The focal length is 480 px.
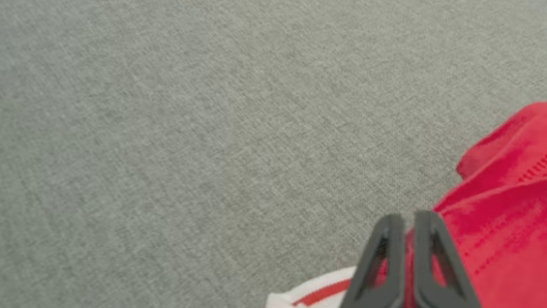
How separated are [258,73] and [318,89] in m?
0.028

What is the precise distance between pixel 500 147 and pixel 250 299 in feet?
0.297

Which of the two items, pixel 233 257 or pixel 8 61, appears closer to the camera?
pixel 233 257

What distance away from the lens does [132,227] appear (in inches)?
6.74

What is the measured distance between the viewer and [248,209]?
0.172 meters

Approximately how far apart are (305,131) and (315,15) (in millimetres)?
88

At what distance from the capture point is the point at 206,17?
0.834 feet

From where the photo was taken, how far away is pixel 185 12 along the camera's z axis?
25.8 cm

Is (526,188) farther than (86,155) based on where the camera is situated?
No

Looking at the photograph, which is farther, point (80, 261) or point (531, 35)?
point (531, 35)

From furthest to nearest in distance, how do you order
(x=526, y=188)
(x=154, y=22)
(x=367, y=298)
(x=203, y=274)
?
(x=154, y=22), (x=203, y=274), (x=526, y=188), (x=367, y=298)

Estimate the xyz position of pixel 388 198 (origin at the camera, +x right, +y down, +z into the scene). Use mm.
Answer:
(42, 16, 171)

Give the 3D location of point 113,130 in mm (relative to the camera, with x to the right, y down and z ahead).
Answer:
(-59, -8, 202)

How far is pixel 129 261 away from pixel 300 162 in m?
0.067

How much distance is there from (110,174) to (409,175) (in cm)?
10.8

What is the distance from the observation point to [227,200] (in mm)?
175

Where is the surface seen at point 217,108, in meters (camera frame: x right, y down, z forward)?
(-0.021, -0.018, 0.207)

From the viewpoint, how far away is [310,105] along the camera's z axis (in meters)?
0.207

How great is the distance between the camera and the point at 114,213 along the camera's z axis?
176 millimetres

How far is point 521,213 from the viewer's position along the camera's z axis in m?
0.121

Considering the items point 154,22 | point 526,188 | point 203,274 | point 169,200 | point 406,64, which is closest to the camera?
point 526,188

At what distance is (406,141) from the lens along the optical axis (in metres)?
0.191

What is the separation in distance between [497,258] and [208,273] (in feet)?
0.290
